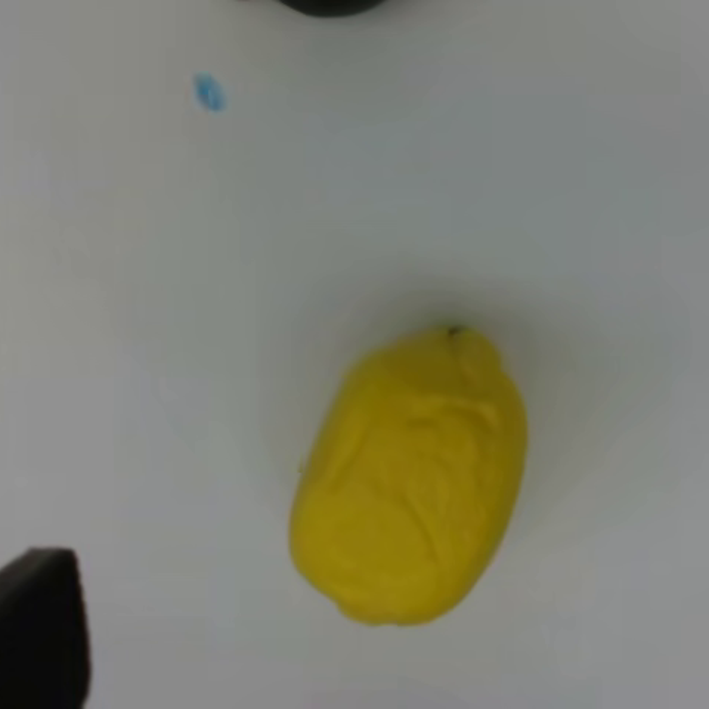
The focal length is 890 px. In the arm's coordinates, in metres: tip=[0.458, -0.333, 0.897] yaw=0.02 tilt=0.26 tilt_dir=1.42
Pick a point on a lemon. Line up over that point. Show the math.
Lemon: pixel (411, 473)
Spot straight below the gripper: (393, 415)
Gap right in the image ≈ 0.005 m
Gap up in the image ≈ -0.015 m
Image right, in the arm's axes = (cos(yaw), sin(yaw)) = (cos(0.02), sin(0.02)) = (1.000, 0.020)
Image up, in the arm's axes = (-sin(yaw), cos(yaw)) = (-0.020, 1.000)
Move = gap right × image right + gap up × image up = 0.005 × (1.000, 0.020) + (-0.015) × (-0.020, 1.000) = (0.005, -0.015) m
New position = tip + move = (0.458, -0.333) + (0.005, -0.015) = (0.463, -0.348) m
Distance to move = √(0.005² + (-0.015)²) = 0.016 m
Lined up before moving (within 0.02 m)? 0.016 < 0.02, so yes
